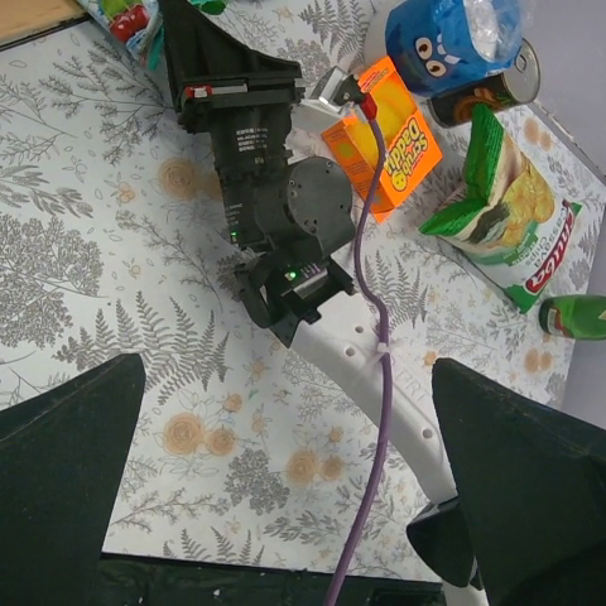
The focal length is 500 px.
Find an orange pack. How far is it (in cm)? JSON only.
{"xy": [414, 152], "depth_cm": 56.2}
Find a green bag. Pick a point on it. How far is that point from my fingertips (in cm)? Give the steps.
Where the fingertips would meet: pixel (286, 367), depth ≈ 14.9 cm
Green bag: pixel (504, 217), depth ≈ 56.9 cm
Forward = object depth - fingertip depth = 56.9 - 14.9 = 42.0 cm
Right of the fingertips ≈ 24.8 cm
Down from the fingertips ≈ -12.2 cm
Total distance = √(forward² + right² + down²) = √(42.0² + 24.8² + (-12.2)²) = 50.3 cm
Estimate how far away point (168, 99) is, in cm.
44.8
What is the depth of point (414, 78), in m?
0.54
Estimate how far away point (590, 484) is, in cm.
7.1
